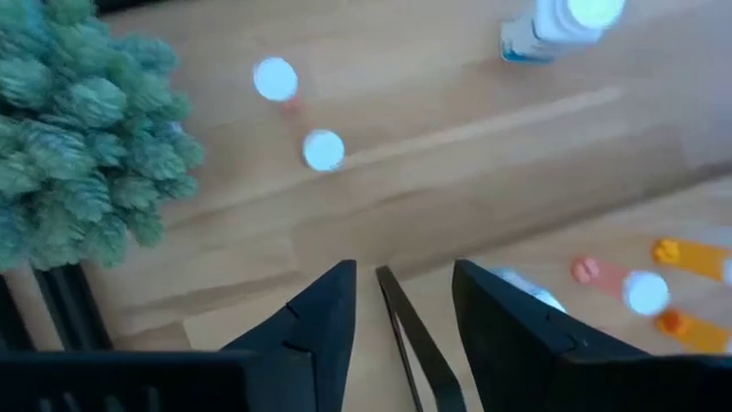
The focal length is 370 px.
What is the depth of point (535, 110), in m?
0.32
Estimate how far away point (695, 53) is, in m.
0.33
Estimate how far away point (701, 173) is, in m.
0.34
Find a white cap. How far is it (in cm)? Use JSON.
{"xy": [646, 295], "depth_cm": 23.5}
